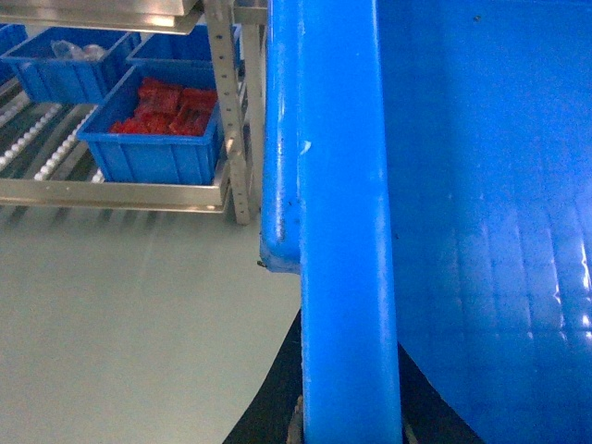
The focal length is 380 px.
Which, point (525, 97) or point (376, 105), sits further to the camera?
point (525, 97)

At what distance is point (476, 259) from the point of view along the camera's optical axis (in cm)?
22.3

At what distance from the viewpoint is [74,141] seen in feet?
4.575

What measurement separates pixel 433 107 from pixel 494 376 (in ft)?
0.549

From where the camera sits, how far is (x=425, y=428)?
0.201 feet

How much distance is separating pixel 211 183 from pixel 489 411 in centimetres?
102.4

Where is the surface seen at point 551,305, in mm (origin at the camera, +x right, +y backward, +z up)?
(148, -223, -46)

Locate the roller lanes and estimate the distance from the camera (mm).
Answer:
(41,148), 1415 mm

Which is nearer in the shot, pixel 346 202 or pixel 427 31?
pixel 346 202

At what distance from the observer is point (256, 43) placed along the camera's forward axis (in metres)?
0.960

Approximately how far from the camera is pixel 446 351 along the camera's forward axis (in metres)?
0.212

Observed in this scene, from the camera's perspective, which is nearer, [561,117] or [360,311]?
[360,311]

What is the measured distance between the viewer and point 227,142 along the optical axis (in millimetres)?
1134

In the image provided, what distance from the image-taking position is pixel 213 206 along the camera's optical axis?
3.839ft

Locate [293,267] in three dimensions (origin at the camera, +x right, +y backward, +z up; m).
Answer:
(-0.002, -0.079, -0.008)

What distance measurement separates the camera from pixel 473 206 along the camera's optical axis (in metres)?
0.229

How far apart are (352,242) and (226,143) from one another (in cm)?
113.1

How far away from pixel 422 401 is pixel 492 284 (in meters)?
0.183
